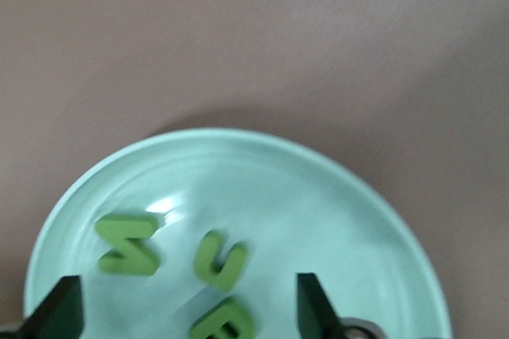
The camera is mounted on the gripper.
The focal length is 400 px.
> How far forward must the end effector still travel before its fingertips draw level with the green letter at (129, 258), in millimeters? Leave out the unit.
45
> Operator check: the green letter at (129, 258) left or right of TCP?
left
